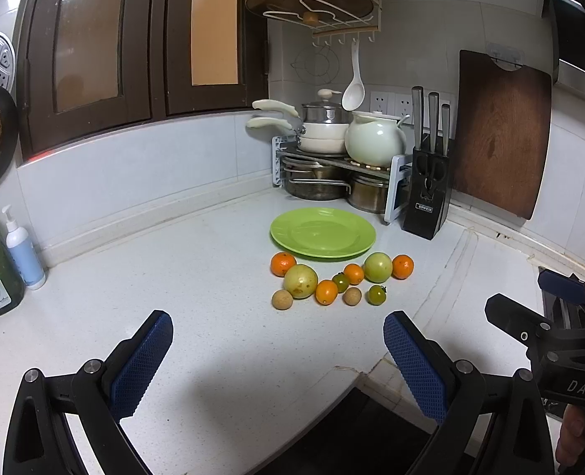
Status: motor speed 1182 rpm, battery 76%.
[request] Of the orange at (283, 264) and the green plate at (323, 233), which lies nearer to the camera?
[reply] the orange
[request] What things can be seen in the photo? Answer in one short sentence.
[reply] There are round fruits, a green plate, pots, a knife block, a hanging ladle, a dark wooden board, a pump bottle and cabinets.
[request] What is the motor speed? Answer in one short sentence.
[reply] The motor speed is 1182 rpm.
[request] The pale teapot at (375, 139) is how far from the camera?
[reply] around 0.534 meters
[request] What is the distance between the camera and the spot at pixel (425, 274)?
[reply] around 0.427 meters
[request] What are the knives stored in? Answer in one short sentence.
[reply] The knives are in a black block.
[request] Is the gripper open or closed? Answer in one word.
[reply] Open
